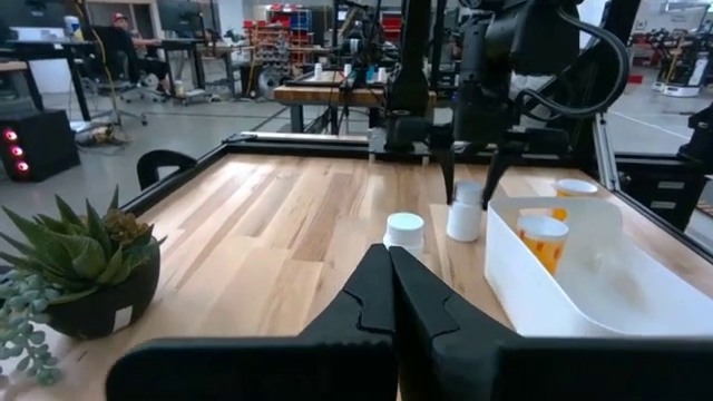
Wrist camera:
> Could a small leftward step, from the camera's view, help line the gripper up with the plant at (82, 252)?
yes
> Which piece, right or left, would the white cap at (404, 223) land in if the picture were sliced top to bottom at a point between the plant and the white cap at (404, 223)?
right
